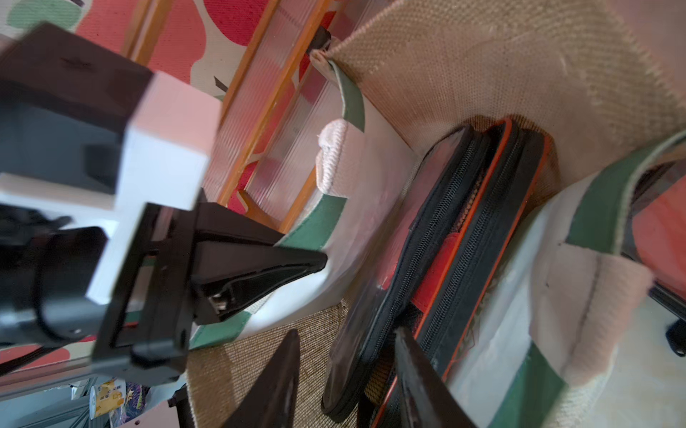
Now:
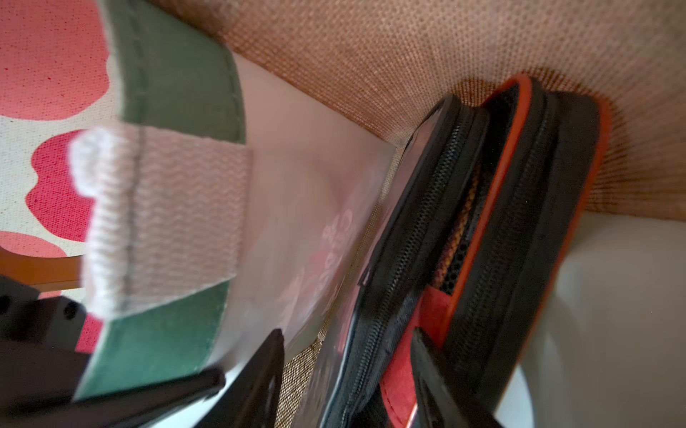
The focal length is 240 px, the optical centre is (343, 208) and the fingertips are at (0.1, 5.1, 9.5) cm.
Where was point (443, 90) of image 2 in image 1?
[458, 118]
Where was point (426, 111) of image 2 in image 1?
[445, 131]
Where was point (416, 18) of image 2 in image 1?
[448, 80]
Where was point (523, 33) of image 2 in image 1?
[503, 94]
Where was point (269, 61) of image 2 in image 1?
[370, 94]
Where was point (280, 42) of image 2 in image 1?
[378, 87]
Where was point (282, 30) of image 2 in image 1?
[382, 81]
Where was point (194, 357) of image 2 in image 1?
[322, 238]
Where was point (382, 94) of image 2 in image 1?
[418, 116]
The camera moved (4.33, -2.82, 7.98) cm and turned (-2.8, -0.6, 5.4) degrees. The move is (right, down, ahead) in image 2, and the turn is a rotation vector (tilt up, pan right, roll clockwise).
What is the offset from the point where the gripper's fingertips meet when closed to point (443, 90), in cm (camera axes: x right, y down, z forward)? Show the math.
Same point in image 1: (458, 118)
Lens distortion: small, but non-square pixels can throw off triangulation
Estimated depth: about 11.7 cm
Right of the camera: about 4.9 cm
Down from the camera: about -5.4 cm
Offset = (right, down, depth) - fingertips = (4.9, -5.4, 11.7) - (0.1, 5.1, 9.5) = (4.8, -10.5, 2.2) cm
If I closed now, would that point be between the fingertips? no
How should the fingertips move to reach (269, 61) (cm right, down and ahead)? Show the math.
Same point in image 1: (370, 94)
Lens distortion: small
With the camera's turn undone = (370, 94) rotated by (2.8, 0.6, -5.4) degrees = (362, 77)
Shift in x = 362 - 269 = 93 px
Pixels from centre = 362 - 343 = 19 px
Depth = (focal length * move right - pixels from centre * move ahead) / shift = (240 * 4.33 - 19 * 7.98) / 93 = (1039.2 - 151.62) / 93 = 887.58 / 93 = 9.5 cm
Right of the camera: about -2.9 cm
Down from the camera: about -5.5 cm
Offset = (right, down, depth) - fingertips = (-2.9, -5.5, 9.5) - (0.1, 5.1, 9.5) = (-3.0, -10.6, 0.0) cm
If I closed now, would that point be between the fingertips? no
